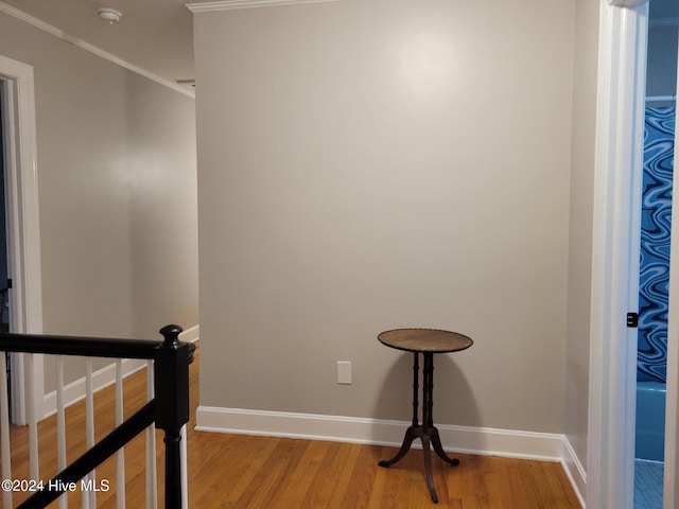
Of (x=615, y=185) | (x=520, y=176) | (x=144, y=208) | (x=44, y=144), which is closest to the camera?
(x=615, y=185)

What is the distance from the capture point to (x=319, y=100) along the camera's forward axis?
9.51ft

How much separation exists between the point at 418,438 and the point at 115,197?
2805mm

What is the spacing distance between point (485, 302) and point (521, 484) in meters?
0.89

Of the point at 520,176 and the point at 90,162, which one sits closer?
the point at 520,176

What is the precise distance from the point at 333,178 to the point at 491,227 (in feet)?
2.90

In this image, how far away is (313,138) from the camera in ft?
9.57

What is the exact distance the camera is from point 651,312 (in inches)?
121

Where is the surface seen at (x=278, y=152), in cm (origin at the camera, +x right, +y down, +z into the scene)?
(-34, -57, 296)

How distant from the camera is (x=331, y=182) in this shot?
2.91 metres

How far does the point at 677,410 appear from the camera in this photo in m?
1.31

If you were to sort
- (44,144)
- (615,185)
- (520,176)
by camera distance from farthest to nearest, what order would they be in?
(44,144)
(520,176)
(615,185)

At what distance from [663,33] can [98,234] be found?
4040 millimetres

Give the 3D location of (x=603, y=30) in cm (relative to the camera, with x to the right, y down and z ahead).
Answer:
(103, -88, 206)

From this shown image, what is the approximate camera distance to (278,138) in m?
2.96

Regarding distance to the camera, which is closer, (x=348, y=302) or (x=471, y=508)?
(x=471, y=508)

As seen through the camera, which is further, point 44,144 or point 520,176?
point 44,144

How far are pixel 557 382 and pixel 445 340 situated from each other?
2.27ft

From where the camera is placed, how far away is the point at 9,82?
308 cm

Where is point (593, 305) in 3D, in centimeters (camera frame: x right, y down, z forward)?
(102, 21, 213)

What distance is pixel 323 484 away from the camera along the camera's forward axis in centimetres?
250

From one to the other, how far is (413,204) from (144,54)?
7.91 feet

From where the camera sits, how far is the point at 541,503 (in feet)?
7.64
